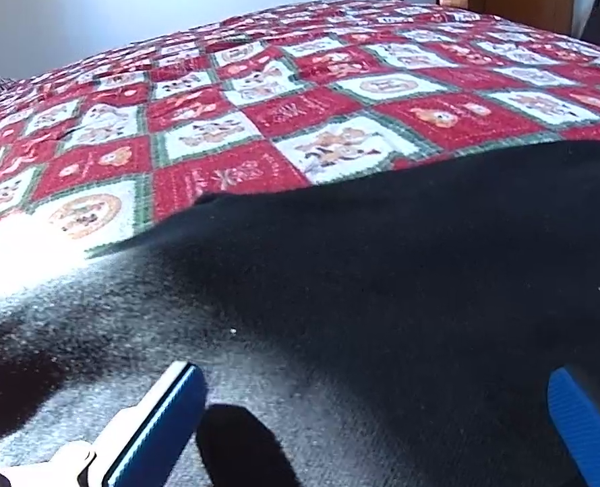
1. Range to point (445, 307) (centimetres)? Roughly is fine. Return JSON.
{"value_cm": 13}
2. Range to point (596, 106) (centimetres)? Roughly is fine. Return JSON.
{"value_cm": 30}
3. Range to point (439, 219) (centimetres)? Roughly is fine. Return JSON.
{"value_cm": 16}
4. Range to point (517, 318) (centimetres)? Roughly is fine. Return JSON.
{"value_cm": 12}
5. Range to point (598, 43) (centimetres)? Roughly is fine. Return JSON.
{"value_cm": 163}
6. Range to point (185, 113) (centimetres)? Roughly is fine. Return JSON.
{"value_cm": 38}
